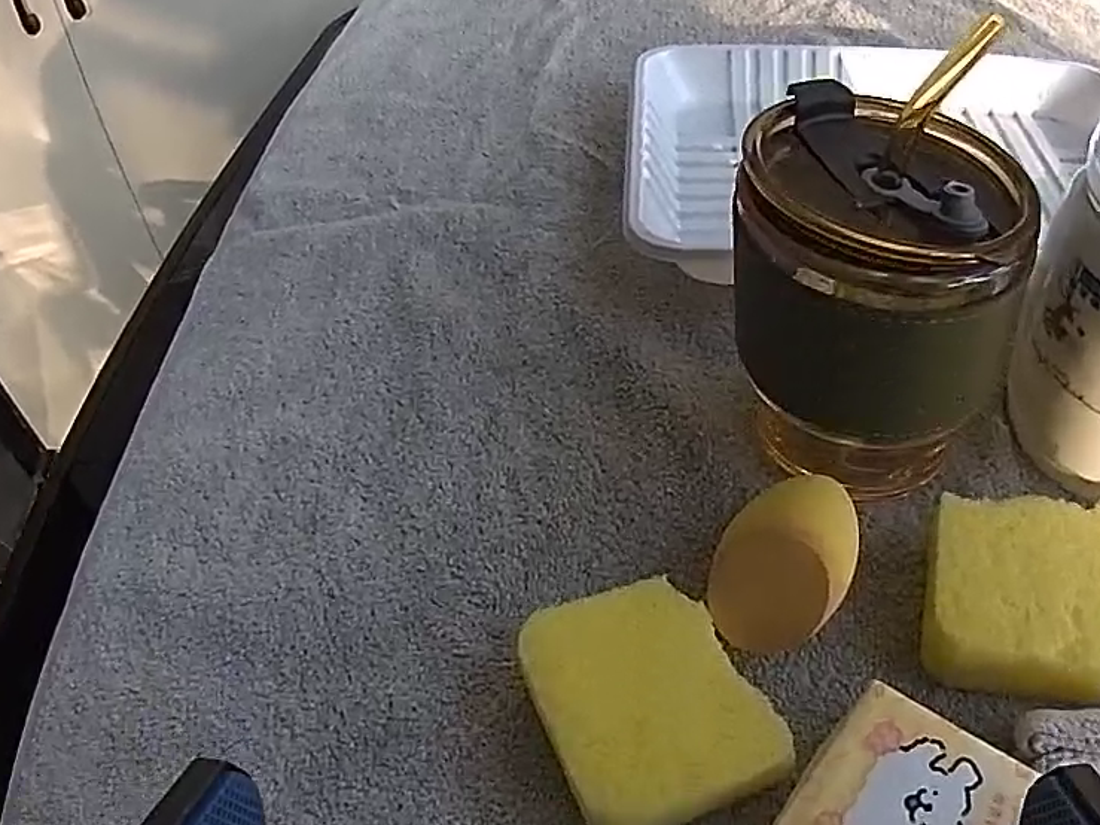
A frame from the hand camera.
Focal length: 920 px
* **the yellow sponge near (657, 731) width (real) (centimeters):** 5.1
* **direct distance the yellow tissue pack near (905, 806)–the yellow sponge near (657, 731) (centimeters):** 6.5
